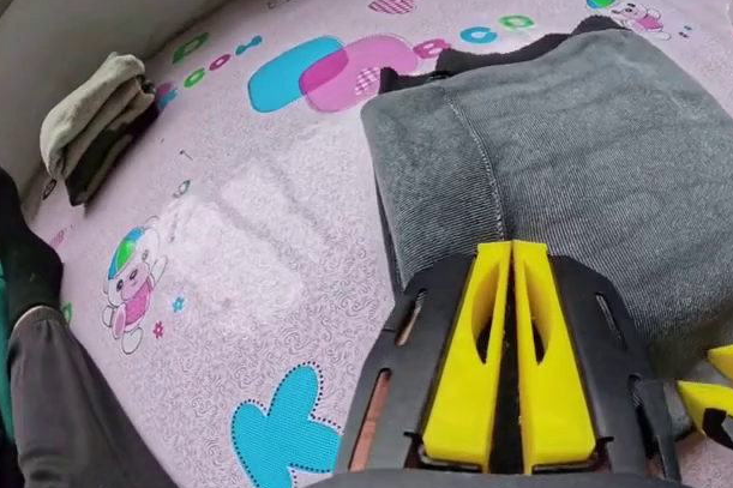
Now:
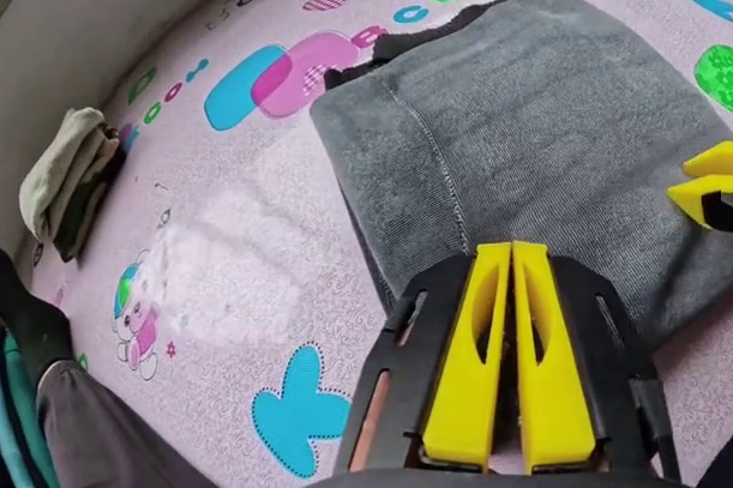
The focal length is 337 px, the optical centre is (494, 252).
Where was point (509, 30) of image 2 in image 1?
[583, 70]
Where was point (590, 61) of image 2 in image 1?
[666, 118]
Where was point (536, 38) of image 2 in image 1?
[612, 85]
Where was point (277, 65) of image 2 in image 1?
[332, 58]
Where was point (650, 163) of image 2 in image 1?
[719, 238]
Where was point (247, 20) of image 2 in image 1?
[309, 8]
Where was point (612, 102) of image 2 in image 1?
[686, 166]
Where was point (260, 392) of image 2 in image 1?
[245, 403]
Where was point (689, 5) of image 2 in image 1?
out of view
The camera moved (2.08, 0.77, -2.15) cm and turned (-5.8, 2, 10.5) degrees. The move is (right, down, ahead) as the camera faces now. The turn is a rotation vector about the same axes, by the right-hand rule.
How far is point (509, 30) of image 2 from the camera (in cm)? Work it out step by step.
Match in image 1: (583, 70)
Lens distortion: too large to triangulate
Depth by eye ≈ 25.4 cm
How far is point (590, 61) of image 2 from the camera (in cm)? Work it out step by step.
Match in image 1: (666, 118)
Lens distortion: too large to triangulate
Depth by eye ≈ 21.9 cm
